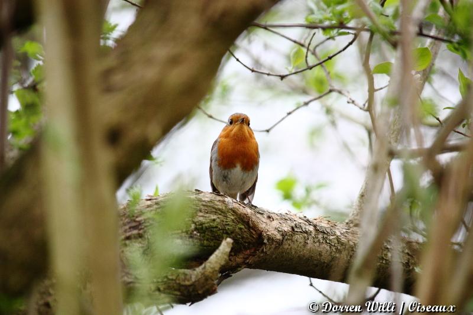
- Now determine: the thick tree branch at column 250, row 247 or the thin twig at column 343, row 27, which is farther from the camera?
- the thick tree branch
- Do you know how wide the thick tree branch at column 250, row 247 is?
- 9.6 centimetres
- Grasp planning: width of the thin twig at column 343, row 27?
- 0.4 centimetres
